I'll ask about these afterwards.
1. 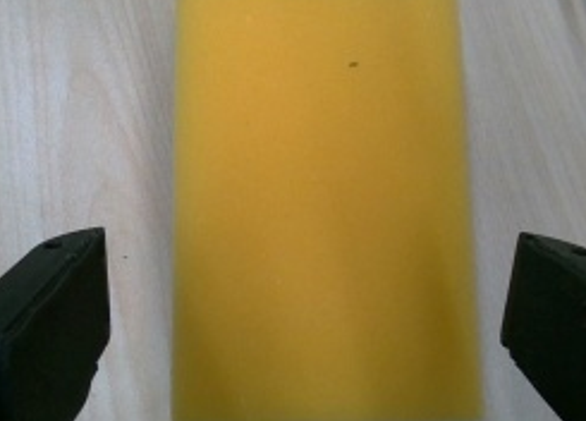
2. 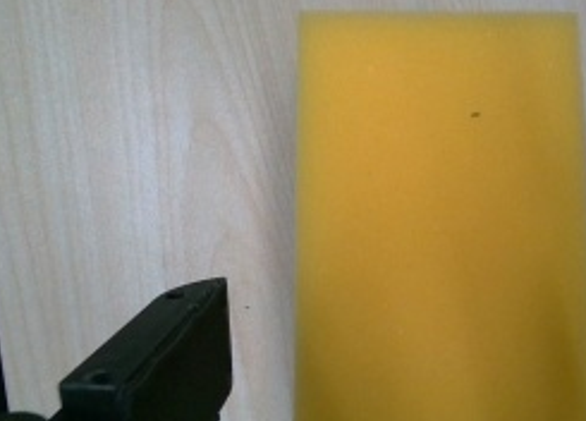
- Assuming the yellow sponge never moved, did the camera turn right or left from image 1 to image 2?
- left
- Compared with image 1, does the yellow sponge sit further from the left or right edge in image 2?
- left
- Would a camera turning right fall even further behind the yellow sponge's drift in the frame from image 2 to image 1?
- yes
